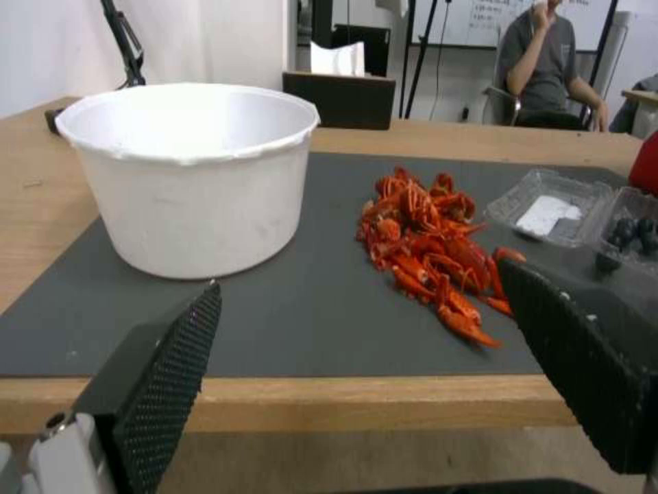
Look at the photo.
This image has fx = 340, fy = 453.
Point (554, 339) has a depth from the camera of 3.5 in.
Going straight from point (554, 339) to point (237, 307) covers 8.7 in.
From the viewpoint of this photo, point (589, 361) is 3.0 in away.
